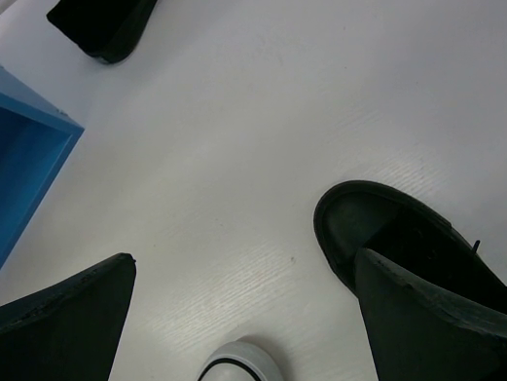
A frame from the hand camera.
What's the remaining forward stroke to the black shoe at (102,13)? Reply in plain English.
Depth-wise, along the approach, the black shoe at (102,13) lies in front of the fingers by 31.6 cm.
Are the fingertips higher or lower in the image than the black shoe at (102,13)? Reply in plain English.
In the image, the fingertips appear lower than the black shoe at (102,13).
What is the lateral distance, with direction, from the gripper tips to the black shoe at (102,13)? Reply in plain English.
Taken left-right from the claw, the black shoe at (102,13) is located 14.8 cm left.
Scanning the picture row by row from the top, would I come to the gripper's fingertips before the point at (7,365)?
Yes.
